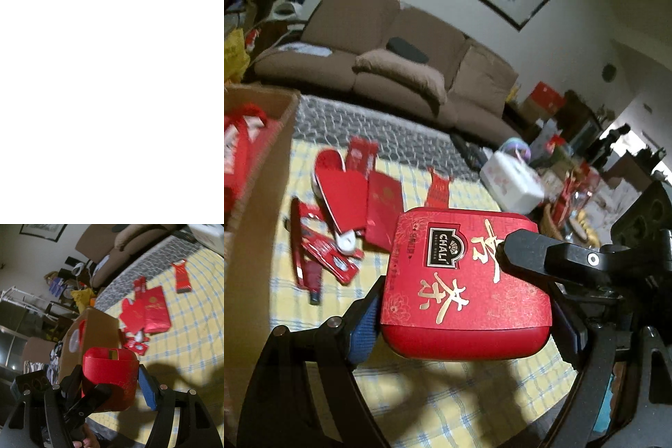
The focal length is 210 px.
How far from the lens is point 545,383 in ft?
0.857

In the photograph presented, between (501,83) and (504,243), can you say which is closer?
(504,243)

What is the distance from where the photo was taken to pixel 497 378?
0.239 meters

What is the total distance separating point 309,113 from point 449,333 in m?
0.560

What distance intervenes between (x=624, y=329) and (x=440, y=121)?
1193 millimetres

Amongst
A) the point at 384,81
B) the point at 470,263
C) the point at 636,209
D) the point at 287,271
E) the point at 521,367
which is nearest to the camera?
the point at 470,263

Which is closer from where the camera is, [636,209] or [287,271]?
[636,209]

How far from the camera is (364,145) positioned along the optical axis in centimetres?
41.0

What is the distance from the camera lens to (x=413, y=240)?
9.6 cm

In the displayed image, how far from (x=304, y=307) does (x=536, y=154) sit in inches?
34.36

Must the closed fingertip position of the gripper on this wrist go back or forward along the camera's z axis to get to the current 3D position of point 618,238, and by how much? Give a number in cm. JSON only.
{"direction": "forward", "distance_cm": 2.1}

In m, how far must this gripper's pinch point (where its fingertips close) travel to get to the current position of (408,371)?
0.162

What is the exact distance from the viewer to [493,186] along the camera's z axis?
1.871ft

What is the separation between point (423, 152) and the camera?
1.788 feet

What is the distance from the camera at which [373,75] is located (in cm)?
81.3

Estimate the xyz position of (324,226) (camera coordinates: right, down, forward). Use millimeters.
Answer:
(-172, 3, 261)

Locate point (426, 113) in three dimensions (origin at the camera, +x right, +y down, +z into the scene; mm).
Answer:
(-125, -584, 1019)

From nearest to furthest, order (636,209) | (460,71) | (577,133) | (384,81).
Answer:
(636,209) < (384,81) < (460,71) < (577,133)

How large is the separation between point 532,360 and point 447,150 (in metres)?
0.595

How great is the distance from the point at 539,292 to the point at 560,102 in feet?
8.175

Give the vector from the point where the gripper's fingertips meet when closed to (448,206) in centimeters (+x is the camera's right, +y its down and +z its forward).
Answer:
(-1.0, -7.0, 30.1)

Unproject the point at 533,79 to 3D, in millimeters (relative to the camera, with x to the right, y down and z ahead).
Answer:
(912, -1612, 1820)

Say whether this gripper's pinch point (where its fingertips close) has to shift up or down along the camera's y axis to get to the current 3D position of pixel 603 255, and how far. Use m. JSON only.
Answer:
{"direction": "up", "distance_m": 0.020}

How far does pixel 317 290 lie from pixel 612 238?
0.318m

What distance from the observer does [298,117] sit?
360 millimetres

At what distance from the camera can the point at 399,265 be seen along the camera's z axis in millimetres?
90

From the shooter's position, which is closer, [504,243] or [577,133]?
[504,243]
